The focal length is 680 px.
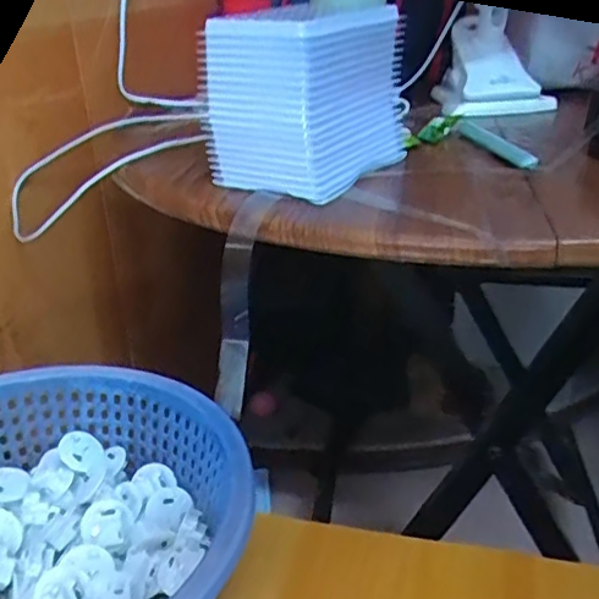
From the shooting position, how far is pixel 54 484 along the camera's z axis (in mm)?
471

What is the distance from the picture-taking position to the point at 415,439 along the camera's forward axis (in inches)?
49.83

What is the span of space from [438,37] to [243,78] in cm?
27.8

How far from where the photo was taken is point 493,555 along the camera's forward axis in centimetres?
45.7

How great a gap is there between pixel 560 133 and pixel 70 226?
0.495m

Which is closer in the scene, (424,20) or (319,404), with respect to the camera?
(424,20)

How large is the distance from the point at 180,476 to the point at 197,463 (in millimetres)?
25

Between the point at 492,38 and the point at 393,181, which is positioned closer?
the point at 393,181

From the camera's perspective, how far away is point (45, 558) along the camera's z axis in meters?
0.420

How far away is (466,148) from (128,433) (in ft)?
1.081

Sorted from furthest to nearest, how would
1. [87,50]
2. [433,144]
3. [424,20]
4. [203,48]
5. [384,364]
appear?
[384,364], [87,50], [424,20], [433,144], [203,48]

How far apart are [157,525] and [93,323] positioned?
0.407 m

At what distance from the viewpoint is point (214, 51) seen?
1.464ft

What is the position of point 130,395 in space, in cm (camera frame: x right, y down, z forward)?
(-12.0, 6.8, 48.7)

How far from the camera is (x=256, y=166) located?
0.463 m

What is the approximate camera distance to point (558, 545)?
2.251 feet

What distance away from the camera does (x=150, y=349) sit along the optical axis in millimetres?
1072

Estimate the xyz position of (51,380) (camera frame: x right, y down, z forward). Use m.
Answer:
(-0.177, 0.058, 0.492)

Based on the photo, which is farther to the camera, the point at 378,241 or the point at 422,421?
the point at 422,421

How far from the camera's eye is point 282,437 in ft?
4.605

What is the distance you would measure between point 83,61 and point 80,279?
0.778ft

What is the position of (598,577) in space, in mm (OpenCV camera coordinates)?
(197, 183, 446)

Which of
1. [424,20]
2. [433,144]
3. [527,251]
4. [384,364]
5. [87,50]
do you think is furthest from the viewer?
[384,364]
